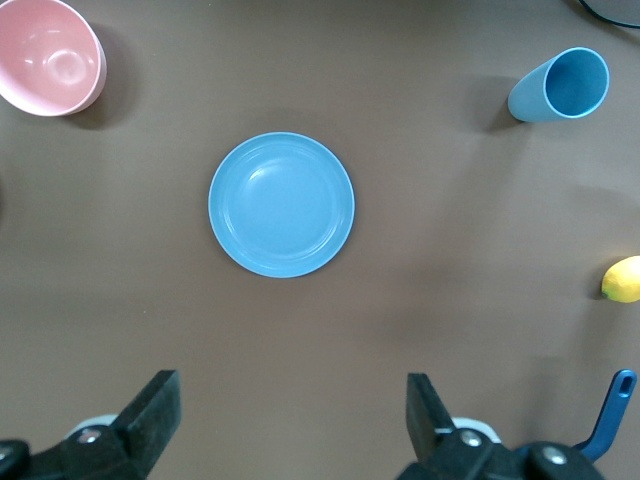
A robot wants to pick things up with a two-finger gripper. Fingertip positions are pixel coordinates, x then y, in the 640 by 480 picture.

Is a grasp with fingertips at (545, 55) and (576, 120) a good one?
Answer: Yes

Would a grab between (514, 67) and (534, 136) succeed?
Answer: No

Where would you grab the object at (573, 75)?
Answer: [[550, 53], [569, 124]]

